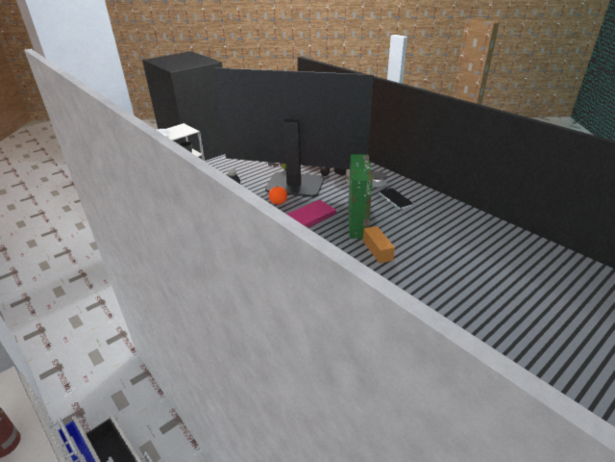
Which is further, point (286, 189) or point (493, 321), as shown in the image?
point (286, 189)

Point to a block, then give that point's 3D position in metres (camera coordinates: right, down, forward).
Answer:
(379, 244), at (0.224, 0.044, 1.351)

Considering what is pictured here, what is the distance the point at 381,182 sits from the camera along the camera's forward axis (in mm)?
1735

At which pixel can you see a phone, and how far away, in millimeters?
(396,198), 1661 millimeters

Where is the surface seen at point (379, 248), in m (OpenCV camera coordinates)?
(0.222, 0.055, 1.336)

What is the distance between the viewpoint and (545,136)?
4.407 ft

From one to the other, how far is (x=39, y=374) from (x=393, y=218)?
6.134 ft

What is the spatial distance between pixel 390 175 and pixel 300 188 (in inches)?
15.69

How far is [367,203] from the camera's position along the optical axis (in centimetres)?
138.3

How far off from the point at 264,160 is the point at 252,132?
12.3 centimetres

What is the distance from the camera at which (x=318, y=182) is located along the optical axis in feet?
5.82

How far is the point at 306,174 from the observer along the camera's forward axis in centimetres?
183.2

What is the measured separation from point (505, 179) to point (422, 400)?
124.5cm

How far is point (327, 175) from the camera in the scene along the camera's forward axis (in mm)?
1830

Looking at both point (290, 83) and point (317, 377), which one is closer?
point (317, 377)

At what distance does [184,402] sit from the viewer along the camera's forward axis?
167.1 cm

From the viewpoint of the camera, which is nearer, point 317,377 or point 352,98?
point 317,377

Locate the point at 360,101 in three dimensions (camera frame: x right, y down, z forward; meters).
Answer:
(0.188, -0.456, 1.521)

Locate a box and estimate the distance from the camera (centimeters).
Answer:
[359, 195], 136.8 centimeters

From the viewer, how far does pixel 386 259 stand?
1.36 meters
